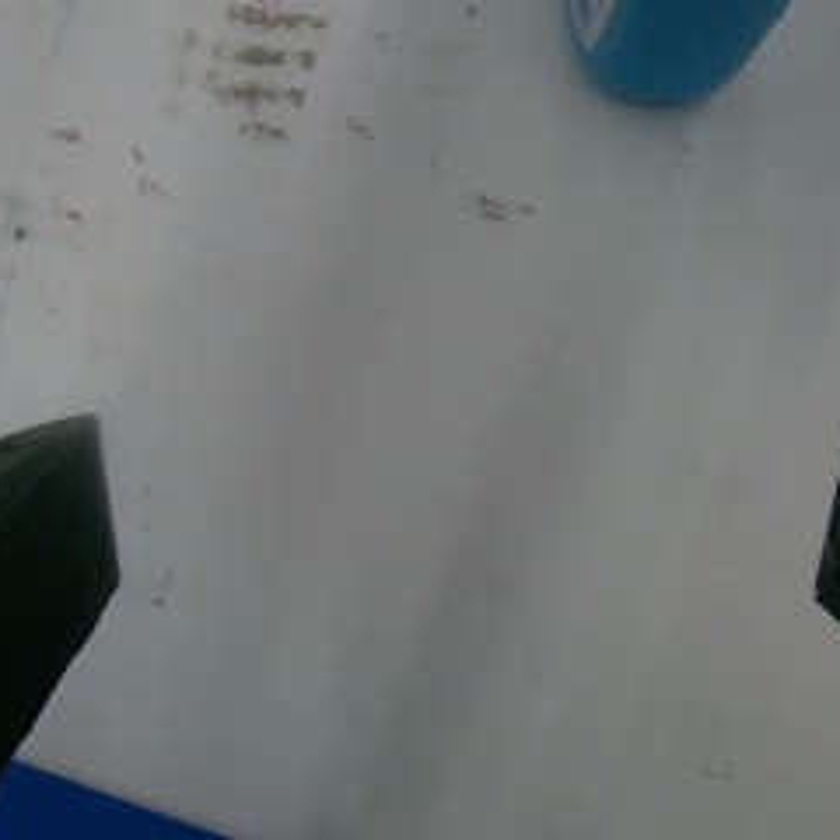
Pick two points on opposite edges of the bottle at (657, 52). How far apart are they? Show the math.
Real size ≈ 4.1 cm
Endpoints: (579, 52), (754, 52)
Size in pixels = 754 - 579 = 175 px
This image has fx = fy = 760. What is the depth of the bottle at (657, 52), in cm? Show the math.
Depth = focal length · real size / size in pixels = 760 · 4.1 / 175 = 17.8 cm
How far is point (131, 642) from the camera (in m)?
0.213
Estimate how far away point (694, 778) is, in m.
0.199
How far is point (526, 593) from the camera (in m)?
0.204
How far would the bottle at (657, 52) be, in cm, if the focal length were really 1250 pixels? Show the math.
Depth = focal length · real size / size in pixels = 1250 · 4.1 / 175 = 29.3 cm
